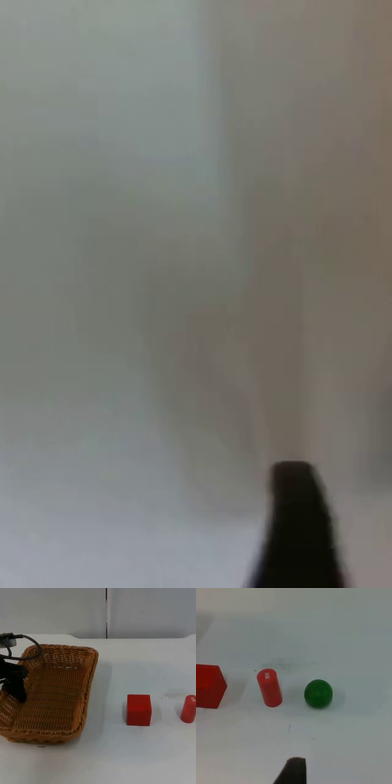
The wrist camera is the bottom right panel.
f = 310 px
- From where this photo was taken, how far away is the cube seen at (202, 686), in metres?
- 0.470m.
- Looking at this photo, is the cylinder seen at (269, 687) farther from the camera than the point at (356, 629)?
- No.
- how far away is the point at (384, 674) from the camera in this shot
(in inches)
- 20.3in.
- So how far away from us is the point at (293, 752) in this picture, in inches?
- 17.2in.
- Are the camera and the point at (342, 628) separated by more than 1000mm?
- No.
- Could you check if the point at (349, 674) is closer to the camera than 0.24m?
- No.
